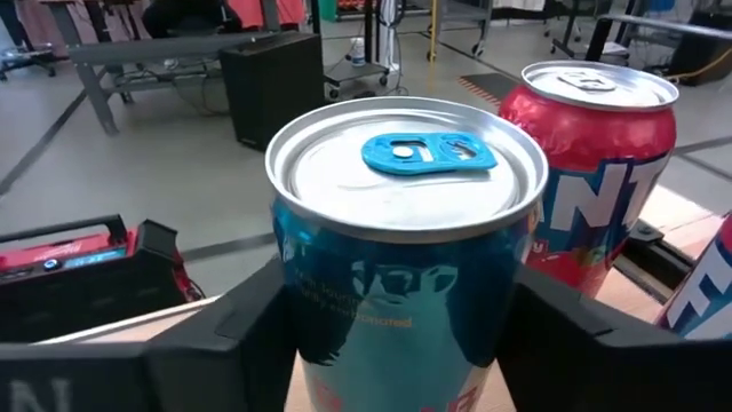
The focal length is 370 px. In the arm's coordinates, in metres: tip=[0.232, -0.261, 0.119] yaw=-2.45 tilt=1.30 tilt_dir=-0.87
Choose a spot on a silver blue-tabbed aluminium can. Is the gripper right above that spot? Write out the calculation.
Silver blue-tabbed aluminium can: at (407, 175)
Spot straight below the gripper: (400, 267)
Error right in the image ≈ -0.001 m
Error up in the image ≈ -0.016 m (measured parallel to the ground, though from here the point appears above the landing spot)
Image right, in the arm's axes = (cos(yaw), sin(yaw)) = (cos(-2.45), sin(-2.45)) = (-0.770, -0.638)
Image up, in the arm's axes = (-sin(yaw), cos(yaw)) = (0.638, -0.770)
Move = error right × image right + error up × image up = -0.001 × (-0.770, -0.638) + (-0.016) × (0.638, -0.770) = (-0.009, 0.013) m
New position = tip + move = (0.232, -0.261) + (-0.009, 0.013) = (0.223, -0.248) m
Distance to move = √((-0.009)² + 0.013²) = 0.016 m
Lined up (within 0.02 m)? 0.016 < 0.02, so yes
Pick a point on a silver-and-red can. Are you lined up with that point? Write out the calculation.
Silver-and-red can: at (590, 107)
Spot straight below the gripper: (400, 267)
Error right in the image ≈ 0.067 m
Error up in the image ≈ 0.043 m
Image right, in the arm's axes = (cos(yaw), sin(yaw)) = (cos(-2.45), sin(-2.45)) = (-0.770, -0.638)
Image up, in the arm's axes = (-sin(yaw), cos(yaw)) = (0.638, -0.770)
Move = error right × image right + error up × image up = 0.067 × (-0.770, -0.638) + 0.043 × (0.638, -0.770) = (-0.024, -0.076) m
New position = tip + move = (0.232, -0.261) + (-0.024, -0.076) = (0.208, -0.337) m
Distance to move = √((-0.024)² + (-0.076)²) = 0.080 m
Lined up (within 0.02 m)? 0.080 ≥ 0.02, so no
